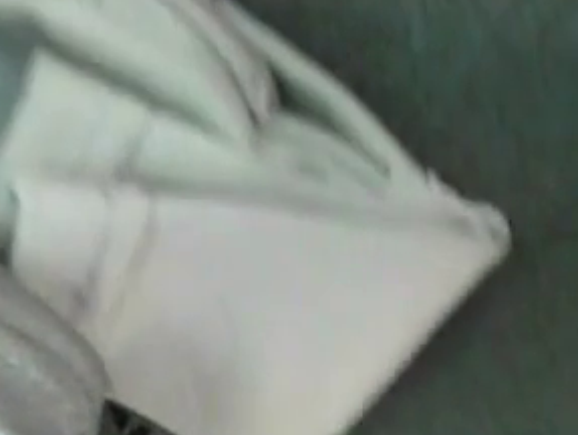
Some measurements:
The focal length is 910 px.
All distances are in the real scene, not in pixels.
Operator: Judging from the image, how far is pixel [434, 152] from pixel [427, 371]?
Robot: 1.8 inches
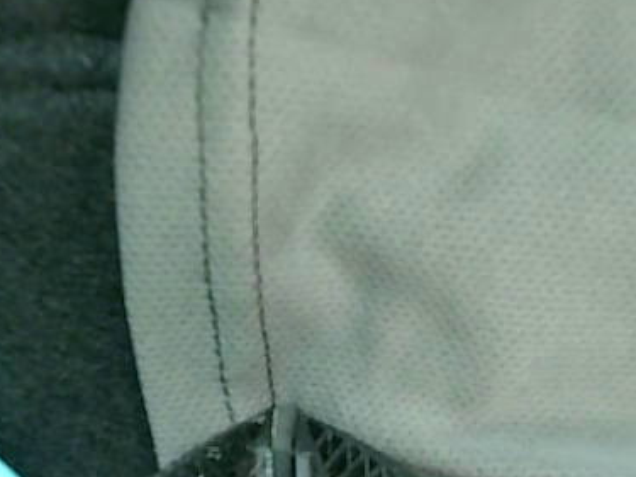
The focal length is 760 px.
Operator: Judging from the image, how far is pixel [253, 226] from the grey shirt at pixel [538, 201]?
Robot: 2.1 inches
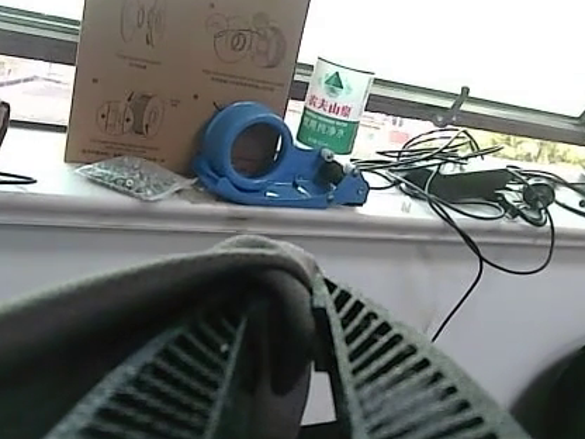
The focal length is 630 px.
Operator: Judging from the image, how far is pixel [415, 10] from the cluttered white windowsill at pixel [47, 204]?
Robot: 22.9 inches
